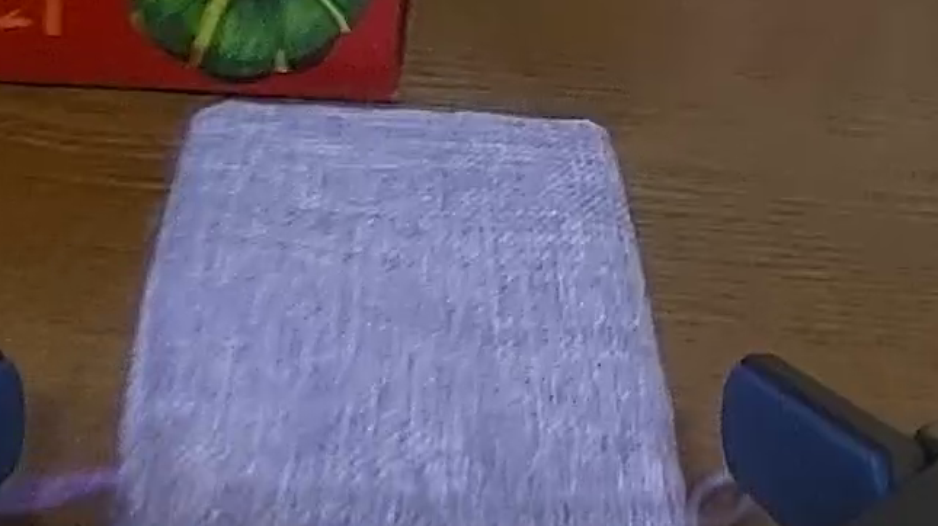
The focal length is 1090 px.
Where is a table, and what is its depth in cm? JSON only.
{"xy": [884, 208], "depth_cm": 23.7}
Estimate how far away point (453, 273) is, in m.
0.207
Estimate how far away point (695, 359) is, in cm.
19.5
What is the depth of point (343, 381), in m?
0.178
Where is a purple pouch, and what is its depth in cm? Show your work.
Location: (397, 353)
Endpoints: (126, 370), (666, 389)
Apparent span = √((666 - 126)² + (389 - 370)²) = 540 px
Actual span ≈ 9.3 cm
Distance = focal length × actual span / apparent span = 1090 × 9.3 / 540 = 18.8 cm
